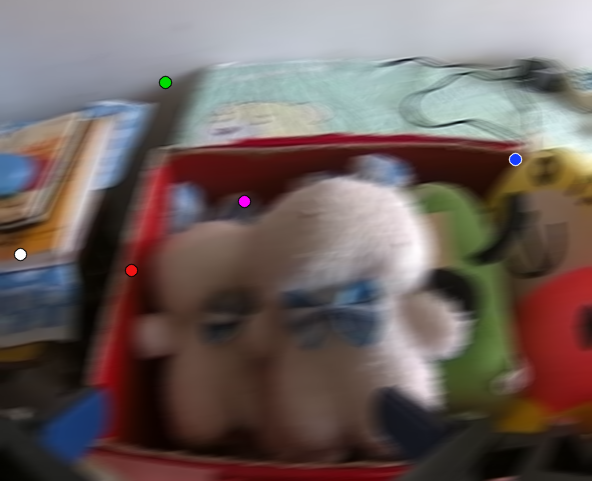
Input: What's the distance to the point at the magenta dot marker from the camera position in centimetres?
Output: 28.5 centimeters
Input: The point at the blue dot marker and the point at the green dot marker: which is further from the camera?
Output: the point at the green dot marker
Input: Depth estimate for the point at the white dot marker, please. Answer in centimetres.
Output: 38.2 centimeters
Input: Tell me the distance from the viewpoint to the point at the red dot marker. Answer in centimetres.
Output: 20.6 centimeters
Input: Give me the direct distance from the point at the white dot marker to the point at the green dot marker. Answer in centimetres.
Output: 38.0 centimeters
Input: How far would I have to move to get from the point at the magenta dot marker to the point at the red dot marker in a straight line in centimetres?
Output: 10.1 centimeters
